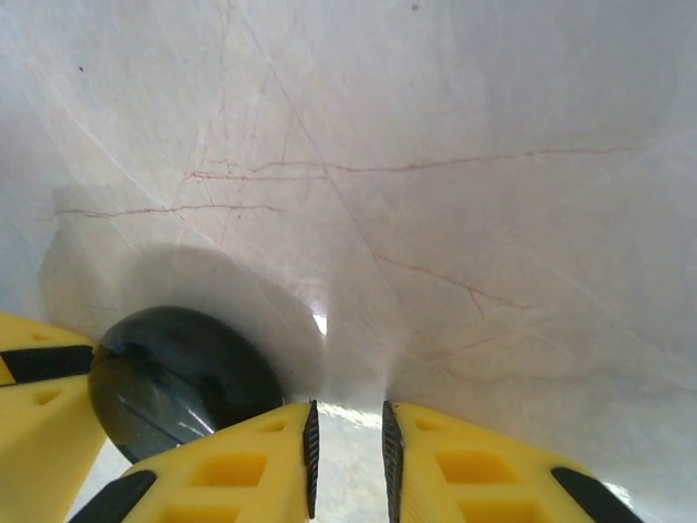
Input: Point (614, 374) to point (64, 181), how far in centimetres?
Output: 12 centimeters.
Input: How far into the scene is point (64, 181), counting from the camera in centimetres?
Output: 10 centimeters.
Input: How far is point (432, 101) from me, looking through this camera in centimetres?
Output: 6 centimeters.
Input: What is the true 3D distance from point (218, 441) to point (358, 221) in centimetres?
Output: 4 centimeters.
Input: I need to know if point (498, 449) is closer than 10 centimeters to the camera. Write 1 for yes and 0 for no.
Output: 1
